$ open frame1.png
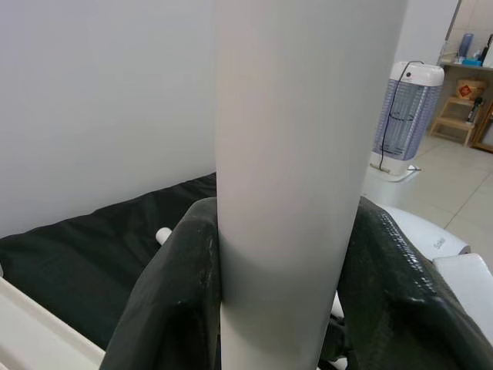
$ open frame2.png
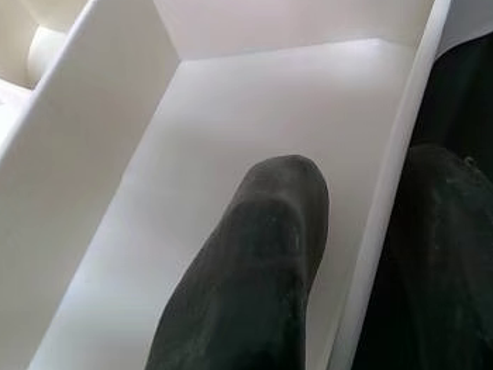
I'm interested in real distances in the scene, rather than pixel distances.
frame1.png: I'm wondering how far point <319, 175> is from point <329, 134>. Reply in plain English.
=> Straight line: 0.008 m.
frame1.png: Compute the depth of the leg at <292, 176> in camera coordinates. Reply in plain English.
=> 0.059 m from the camera.
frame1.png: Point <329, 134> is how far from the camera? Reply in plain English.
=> Estimated at 0.058 m.
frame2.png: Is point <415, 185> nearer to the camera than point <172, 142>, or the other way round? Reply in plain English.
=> Point <415, 185> sits closer.
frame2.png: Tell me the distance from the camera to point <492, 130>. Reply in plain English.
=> The depth is 0.122 m.
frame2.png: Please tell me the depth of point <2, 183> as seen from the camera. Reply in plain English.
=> The camera is 0.105 m from point <2, 183>.
